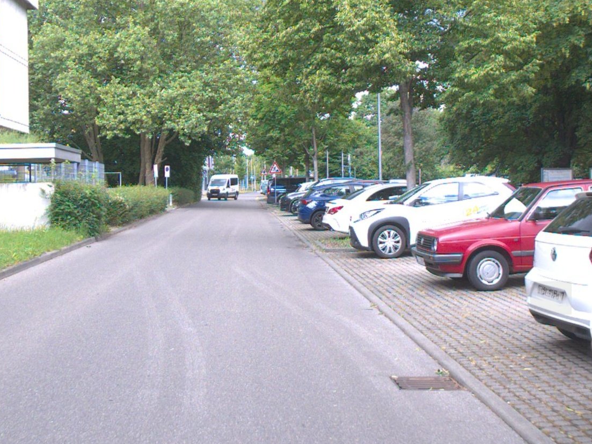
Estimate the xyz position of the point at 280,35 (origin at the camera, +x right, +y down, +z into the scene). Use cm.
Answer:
(-37, -439, 2124)

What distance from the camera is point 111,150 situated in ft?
212

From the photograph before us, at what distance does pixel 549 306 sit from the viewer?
7657mm

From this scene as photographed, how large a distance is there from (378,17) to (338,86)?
351 cm

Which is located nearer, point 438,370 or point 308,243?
point 438,370

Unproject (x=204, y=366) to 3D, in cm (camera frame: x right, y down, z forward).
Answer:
(-79, 118, 746)

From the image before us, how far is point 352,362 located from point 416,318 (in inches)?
95.7

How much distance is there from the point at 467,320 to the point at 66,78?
150 ft

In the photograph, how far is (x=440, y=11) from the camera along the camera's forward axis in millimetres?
19563

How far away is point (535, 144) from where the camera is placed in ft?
137

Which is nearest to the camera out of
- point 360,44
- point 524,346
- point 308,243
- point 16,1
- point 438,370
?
point 438,370

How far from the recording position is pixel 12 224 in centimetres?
2282

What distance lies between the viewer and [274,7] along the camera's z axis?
20.4 m

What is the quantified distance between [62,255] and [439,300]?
9.98 metres

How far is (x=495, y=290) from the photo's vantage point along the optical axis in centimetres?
1209

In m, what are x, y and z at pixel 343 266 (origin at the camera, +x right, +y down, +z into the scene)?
(0.88, 0.79, 16.40)

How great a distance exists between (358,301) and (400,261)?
17.2 ft

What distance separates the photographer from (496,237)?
12.1 m

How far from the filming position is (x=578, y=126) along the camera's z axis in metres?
42.5

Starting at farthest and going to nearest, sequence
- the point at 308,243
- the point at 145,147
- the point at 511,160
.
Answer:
1. the point at 145,147
2. the point at 511,160
3. the point at 308,243

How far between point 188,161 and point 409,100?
48.1 m

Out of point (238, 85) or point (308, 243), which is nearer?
point (308, 243)

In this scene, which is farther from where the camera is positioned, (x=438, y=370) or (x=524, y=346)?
(x=524, y=346)
